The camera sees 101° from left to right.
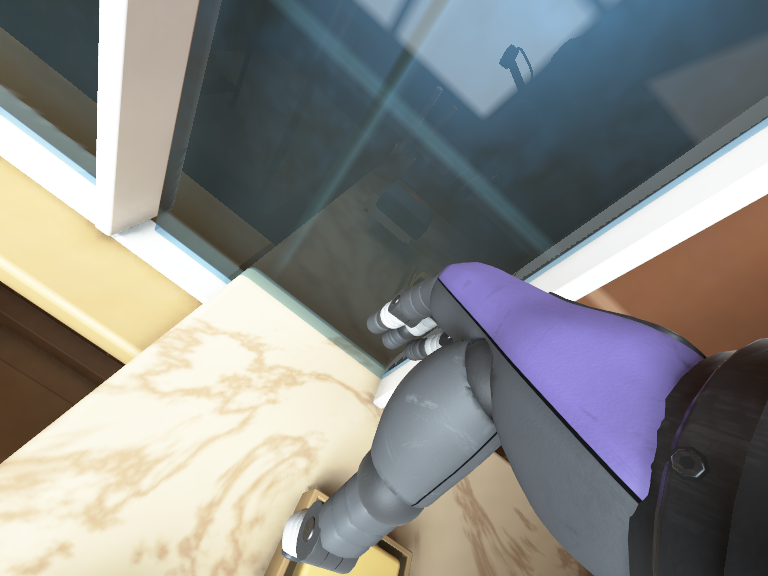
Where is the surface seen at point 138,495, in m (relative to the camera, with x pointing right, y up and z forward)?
(-0.220, -0.186, 0.282)

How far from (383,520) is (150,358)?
364 mm

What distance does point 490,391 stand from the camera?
7.5 centimetres

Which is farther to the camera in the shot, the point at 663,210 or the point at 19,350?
the point at 19,350

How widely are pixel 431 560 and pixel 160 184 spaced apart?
625 mm

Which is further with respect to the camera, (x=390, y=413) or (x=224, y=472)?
(x=224, y=472)

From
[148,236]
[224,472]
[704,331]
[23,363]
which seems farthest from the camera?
[23,363]

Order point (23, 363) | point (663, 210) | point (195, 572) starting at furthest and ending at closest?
1. point (23, 363)
2. point (195, 572)
3. point (663, 210)

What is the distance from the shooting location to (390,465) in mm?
86

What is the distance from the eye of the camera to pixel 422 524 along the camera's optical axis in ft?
1.380

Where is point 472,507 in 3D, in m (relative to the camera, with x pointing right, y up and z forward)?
(0.135, -0.336, 0.482)

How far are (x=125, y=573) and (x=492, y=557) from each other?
445 millimetres

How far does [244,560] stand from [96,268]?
39.4cm

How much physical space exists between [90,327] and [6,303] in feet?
2.981

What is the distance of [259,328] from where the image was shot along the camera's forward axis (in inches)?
17.40

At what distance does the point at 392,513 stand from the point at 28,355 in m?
1.376

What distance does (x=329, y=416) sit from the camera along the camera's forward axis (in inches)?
16.91

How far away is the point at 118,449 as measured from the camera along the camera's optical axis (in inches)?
11.48

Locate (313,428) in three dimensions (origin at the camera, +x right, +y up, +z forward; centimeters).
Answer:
(-9.1, -18.2, 40.8)

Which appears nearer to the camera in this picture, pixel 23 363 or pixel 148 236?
pixel 148 236

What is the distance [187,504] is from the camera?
0.977ft

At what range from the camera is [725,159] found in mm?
235

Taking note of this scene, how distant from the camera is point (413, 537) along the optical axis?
1.326 feet
